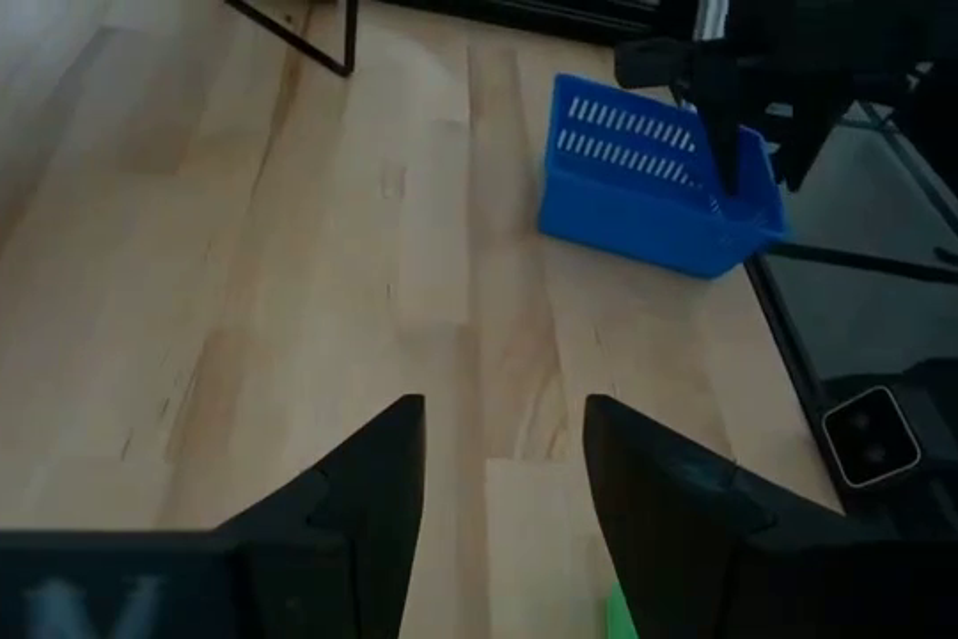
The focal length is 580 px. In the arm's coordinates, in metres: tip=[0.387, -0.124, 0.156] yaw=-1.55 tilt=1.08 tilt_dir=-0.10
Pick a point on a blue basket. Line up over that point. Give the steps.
Blue basket: at (660, 151)
Going straight down, the gripper lands at: (402, 626)
Error right in the image ≈ 0.166 m
Error up in the image ≈ 0.315 m
Image right, in the arm's axes = (cos(yaw), sin(yaw)) = (cos(-1.55), sin(-1.55)) = (0.021, -1.000)
Image up, in the arm's axes = (-sin(yaw), cos(yaw)) = (1.000, 0.021)
Move = error right × image right + error up × image up = 0.166 × (0.021, -1.000) + 0.315 × (1.000, 0.021) = (0.318, -0.159) m
New position = tip + move = (0.387, -0.124) + (0.318, -0.159) = (0.705, -0.283) m
Distance to move = √(0.318² + (-0.159)²) = 0.356 m
Lined up before the move (within 0.02 m)? 0.356 ≥ 0.02, so no
